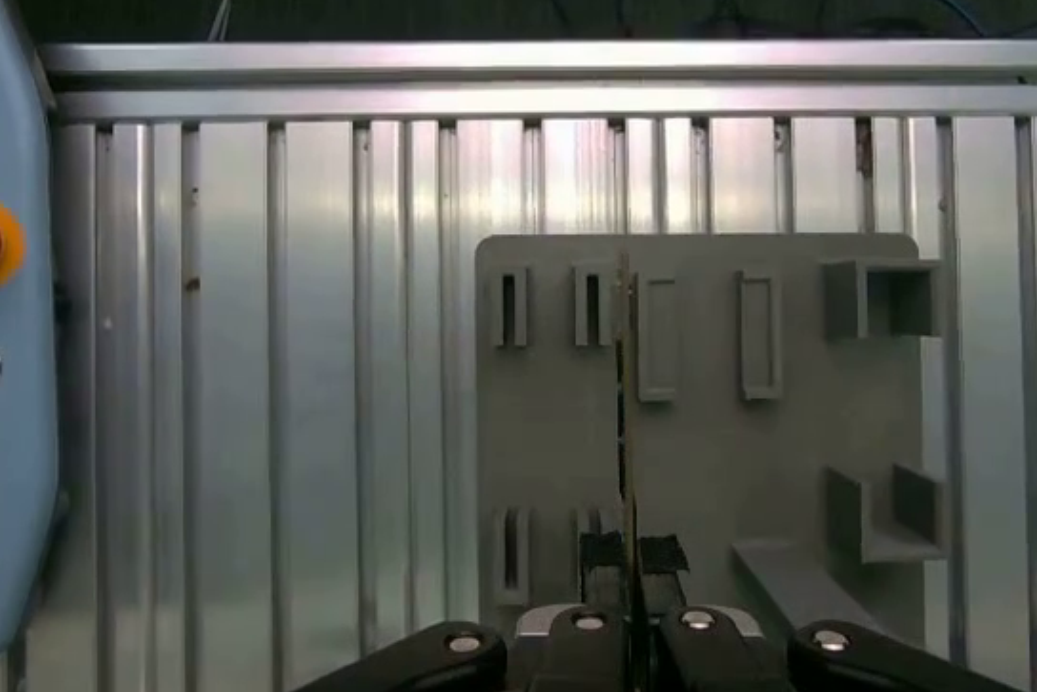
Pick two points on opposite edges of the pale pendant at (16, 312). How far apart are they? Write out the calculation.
True size ≈ 26.2 cm
Edge pixels: (16, 12), (16, 635)
Size in the image = 635 − 12 = 623 px
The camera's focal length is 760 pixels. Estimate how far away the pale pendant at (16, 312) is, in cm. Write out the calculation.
Depth = focal length × true size ÷ size in the image = 760 × 26.2 ÷ 623 = 32.0 cm
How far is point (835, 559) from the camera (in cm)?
34.9
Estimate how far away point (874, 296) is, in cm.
35.5
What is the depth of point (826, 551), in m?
0.35
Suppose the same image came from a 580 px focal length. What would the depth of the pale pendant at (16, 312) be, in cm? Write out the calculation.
Depth = focal length × true size ÷ size in the image = 580 × 26.2 ÷ 623 = 24.4 cm
